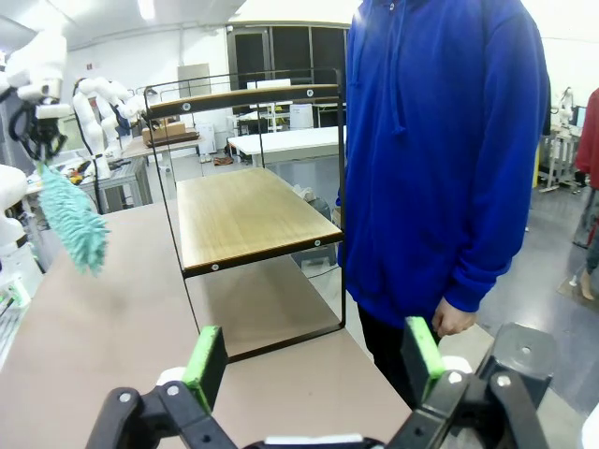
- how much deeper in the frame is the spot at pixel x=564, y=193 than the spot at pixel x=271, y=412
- 2844mm.
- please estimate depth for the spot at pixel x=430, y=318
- 552mm.
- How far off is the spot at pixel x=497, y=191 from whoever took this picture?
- 392mm.
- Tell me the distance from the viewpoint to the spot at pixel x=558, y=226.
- 2443mm.
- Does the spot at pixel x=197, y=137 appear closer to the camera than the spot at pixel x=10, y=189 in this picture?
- Nope.
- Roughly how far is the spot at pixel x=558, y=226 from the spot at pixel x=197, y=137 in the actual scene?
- 3174mm.
